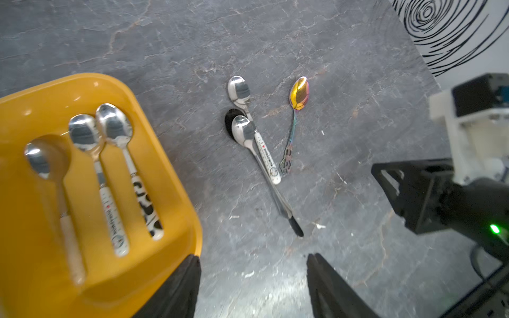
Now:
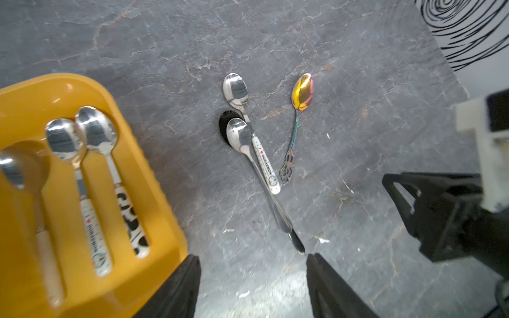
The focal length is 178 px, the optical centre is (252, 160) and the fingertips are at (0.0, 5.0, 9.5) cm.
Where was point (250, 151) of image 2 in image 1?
[253, 145]
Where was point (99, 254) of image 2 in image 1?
[118, 236]
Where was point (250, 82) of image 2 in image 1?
[252, 84]
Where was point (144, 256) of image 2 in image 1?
[158, 239]
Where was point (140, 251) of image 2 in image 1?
[155, 234]
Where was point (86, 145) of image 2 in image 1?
[104, 138]
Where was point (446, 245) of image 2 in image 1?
[427, 217]
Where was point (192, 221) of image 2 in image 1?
[200, 208]
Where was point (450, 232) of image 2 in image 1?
[429, 205]
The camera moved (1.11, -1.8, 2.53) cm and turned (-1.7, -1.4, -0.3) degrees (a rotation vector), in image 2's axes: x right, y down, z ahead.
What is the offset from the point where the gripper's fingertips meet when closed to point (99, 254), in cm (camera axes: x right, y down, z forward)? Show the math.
In image 1: (118, 236)
Lens distortion: small
Corrected for the turn = (118, 236) rotated by (1.7, 1.4, 0.3) degrees = (126, 228)
Shift in x = 126 - 99 = 27 px
Pixels from centre = 126 - 252 = -126 px
Depth = (focal length · move right - pixels from centre · move ahead) / shift = (178 · 1.11 - (-126) · 2.53) / 27 = (197.58 - (-318.78)) / 27 = 516.36 / 27 = 19.1 cm
Right of the camera ≈ -16.6 cm
Down from the camera ≈ 9.4 cm
Offset = (right, down, depth) - fingertips = (-16.6, 9.4, 19.1) - (0.0, 5.0, 9.5) = (-16.6, 4.4, 9.6) cm
Would closing now pinch that exact spot? no
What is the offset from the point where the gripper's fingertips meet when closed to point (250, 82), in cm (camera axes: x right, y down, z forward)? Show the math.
In image 1: (252, 84)
Lens distortion: small
Corrected for the turn = (252, 84) rotated by (1.7, 1.4, 0.3) degrees = (257, 78)
Shift in x = 257 - 250 = 7 px, too small to triangulate
Depth ≈ 29.0 cm
Right of the camera ≈ -0.4 cm
Down from the camera ≈ -11.9 cm
Offset = (right, down, depth) - fingertips = (-0.4, -11.9, 29.0) - (0.0, 5.0, 9.5) = (-0.4, -16.9, 19.5) cm
Would closing now pinch that exact spot? no
